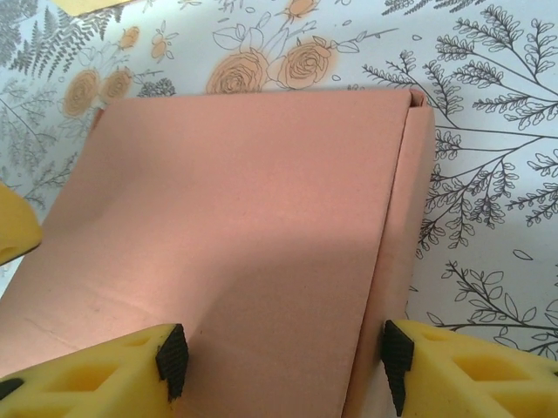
what depth is the flat salmon-pink paper box at column 245, row 210 at
[cm] Reply in plain English. Answer: Around 11.1 cm.
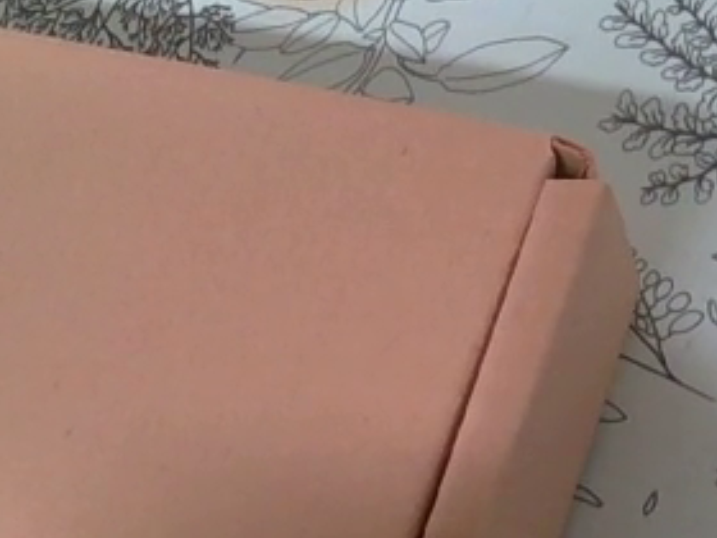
what depth is the panel at column 55, row 421 at
[cm] Reply in plain English. Answer: Around 11.3 cm.
